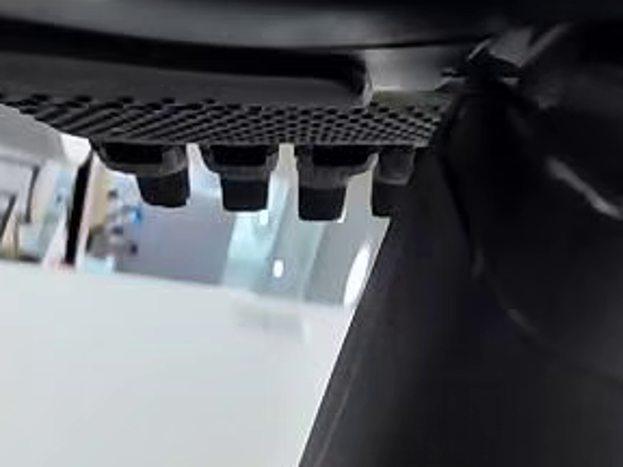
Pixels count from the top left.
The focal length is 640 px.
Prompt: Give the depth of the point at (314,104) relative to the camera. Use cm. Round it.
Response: 7 cm, roughly.

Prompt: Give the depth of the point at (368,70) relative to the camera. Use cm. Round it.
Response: 6 cm, roughly.

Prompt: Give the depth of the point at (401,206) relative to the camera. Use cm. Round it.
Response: 7 cm, roughly.

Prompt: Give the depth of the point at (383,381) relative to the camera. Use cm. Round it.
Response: 6 cm, roughly.

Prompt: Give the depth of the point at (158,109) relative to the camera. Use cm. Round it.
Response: 8 cm, roughly.

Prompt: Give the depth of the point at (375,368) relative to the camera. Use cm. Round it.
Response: 6 cm, roughly.

